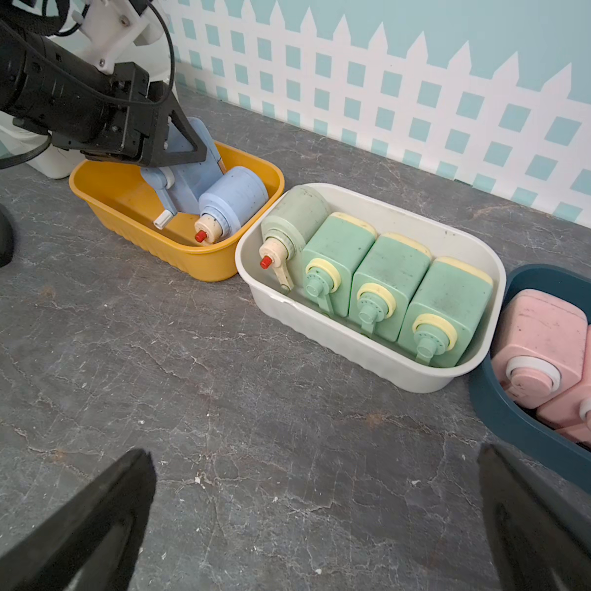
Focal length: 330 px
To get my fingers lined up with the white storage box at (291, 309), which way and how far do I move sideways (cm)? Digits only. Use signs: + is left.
+2.1

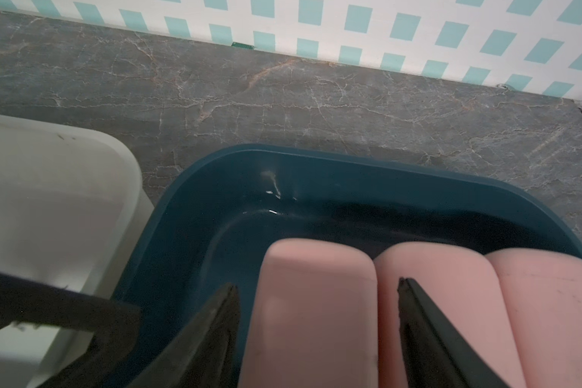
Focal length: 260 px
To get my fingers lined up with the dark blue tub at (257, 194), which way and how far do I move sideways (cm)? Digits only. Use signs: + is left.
+4.7

